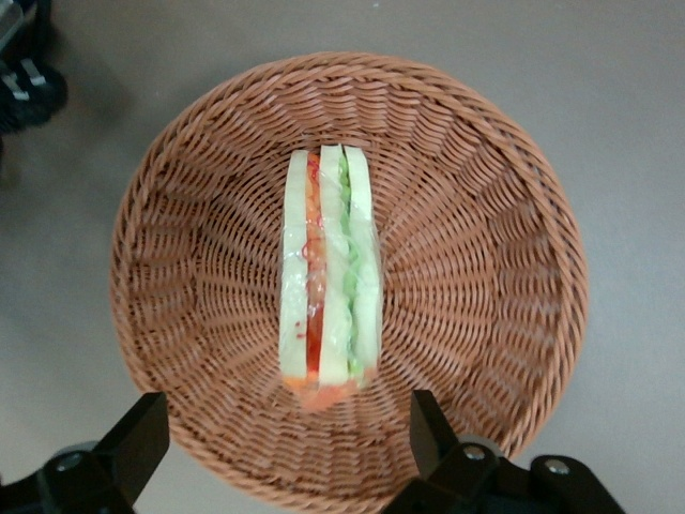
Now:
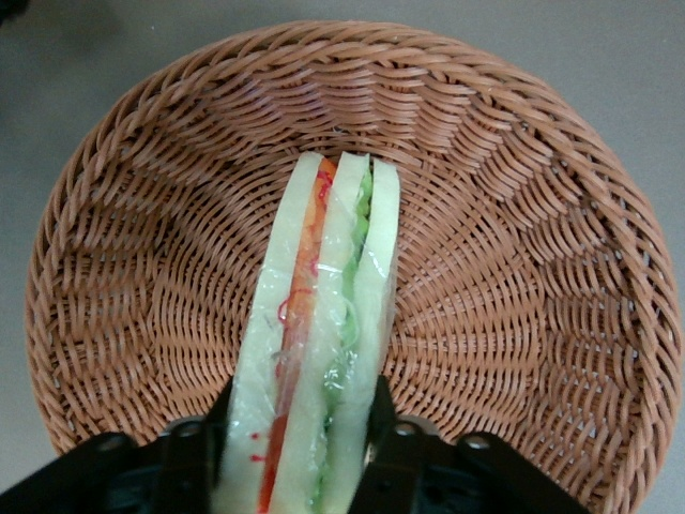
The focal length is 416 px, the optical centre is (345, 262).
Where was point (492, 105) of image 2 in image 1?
[402, 90]
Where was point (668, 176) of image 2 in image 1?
[555, 109]
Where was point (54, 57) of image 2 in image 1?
[91, 131]
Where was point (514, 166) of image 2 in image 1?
[432, 128]
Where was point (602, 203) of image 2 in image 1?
[492, 138]
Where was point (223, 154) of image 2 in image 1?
[226, 171]
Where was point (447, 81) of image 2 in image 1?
[367, 81]
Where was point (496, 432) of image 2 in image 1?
[476, 332]
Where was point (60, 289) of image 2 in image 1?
[133, 292]
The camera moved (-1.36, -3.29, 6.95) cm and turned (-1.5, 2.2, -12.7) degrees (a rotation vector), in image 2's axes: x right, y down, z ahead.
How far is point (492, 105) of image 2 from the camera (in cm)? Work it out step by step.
In image 1: (402, 90)
Lens distortion: small
Without the rotation = (402, 90) rotated by (1.5, -2.2, 12.7) degrees = (424, 93)
Shift in x = 424 - 492 = -68 px
Pixels from centre = 424 - 345 = 79 px
Depth = (focal length * move right - pixels from centre * move ahead) / shift = (416 * (-1.36) - 79 * 6.95) / (-68) = (-565.76 - 549.05) / (-68) = -1114.81 / (-68) = 16.4 cm
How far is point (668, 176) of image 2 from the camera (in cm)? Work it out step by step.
In image 1: (555, 109)
Lens distortion: small
Without the rotation = (555, 109) rotated by (1.5, -2.2, 12.7) degrees = (566, 148)
Shift in x = 566 - 668 = -102 px
Pixels from centre = 566 - 345 = 221 px
Depth = (focal length * move right - pixels from centre * move ahead) / shift = (416 * (-1.36) - 221 * 6.95) / (-102) = (-565.76 - 1535.95) / (-102) = -2101.71 / (-102) = 20.6 cm
